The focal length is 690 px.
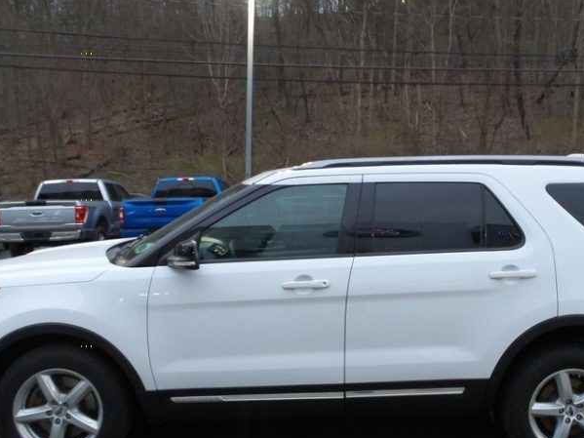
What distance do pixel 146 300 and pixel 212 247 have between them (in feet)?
1.62

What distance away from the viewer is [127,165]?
121 feet

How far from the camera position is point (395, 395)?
13.2 feet

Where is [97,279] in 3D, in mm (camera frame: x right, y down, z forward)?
(-1142, 356, 4200)

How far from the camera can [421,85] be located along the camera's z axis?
34.6m

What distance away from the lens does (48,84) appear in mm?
35124

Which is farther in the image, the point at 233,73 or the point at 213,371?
the point at 233,73

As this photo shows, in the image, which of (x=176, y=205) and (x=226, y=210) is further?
(x=176, y=205)

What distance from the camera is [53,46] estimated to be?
32.9 m

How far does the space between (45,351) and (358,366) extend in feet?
6.04

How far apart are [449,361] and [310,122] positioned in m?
33.6

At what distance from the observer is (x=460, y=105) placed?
121ft

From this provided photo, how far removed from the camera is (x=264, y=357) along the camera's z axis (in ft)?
13.3

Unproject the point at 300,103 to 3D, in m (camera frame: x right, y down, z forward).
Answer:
(0.51, -6.39, 38.33)

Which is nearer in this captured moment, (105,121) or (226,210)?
(226,210)

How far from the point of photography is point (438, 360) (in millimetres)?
3987

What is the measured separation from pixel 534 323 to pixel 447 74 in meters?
34.1

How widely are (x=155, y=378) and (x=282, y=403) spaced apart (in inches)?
29.5

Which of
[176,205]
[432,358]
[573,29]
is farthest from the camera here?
[573,29]

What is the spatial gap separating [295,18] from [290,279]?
3346 centimetres

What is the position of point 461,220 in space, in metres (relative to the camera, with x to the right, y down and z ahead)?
(1.04, 0.01, 4.14)

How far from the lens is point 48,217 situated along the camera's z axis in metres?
14.8

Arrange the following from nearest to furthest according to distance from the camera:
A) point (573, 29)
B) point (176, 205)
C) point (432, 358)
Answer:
point (432, 358) < point (176, 205) < point (573, 29)
